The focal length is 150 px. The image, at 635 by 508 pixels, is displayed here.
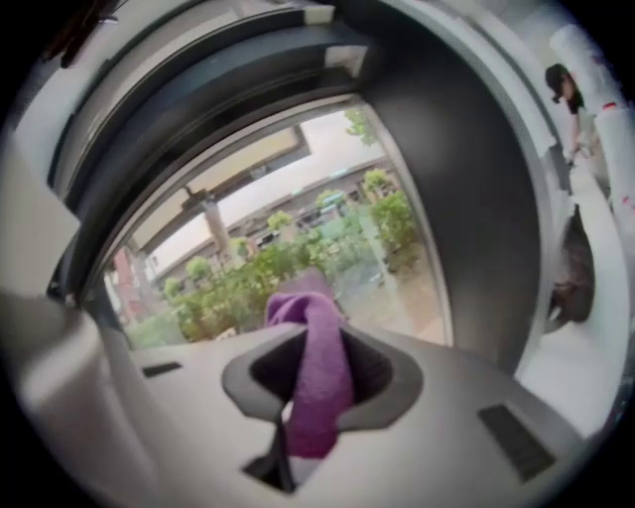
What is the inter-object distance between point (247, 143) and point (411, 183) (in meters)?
0.194

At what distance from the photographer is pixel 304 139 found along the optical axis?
151 millimetres

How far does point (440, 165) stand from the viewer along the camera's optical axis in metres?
0.105

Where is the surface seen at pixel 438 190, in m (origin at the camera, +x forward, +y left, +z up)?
(0.120, -0.116, 0.061)

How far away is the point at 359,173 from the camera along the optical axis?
0.158 meters

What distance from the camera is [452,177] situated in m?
0.099

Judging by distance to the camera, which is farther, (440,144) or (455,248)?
(455,248)

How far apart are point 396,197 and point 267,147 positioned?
6.39 inches

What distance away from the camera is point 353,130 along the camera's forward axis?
0.489 feet

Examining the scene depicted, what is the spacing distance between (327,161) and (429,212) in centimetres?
12.8

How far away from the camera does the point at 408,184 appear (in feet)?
0.477

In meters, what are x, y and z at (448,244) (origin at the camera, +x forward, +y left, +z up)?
(0.134, -0.139, 0.008)

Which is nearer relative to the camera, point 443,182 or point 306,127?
point 443,182

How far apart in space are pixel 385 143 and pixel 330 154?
0.065 metres

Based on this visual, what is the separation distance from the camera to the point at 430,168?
0.379ft

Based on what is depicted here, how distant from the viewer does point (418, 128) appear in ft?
0.335

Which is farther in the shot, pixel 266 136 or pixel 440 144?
pixel 266 136
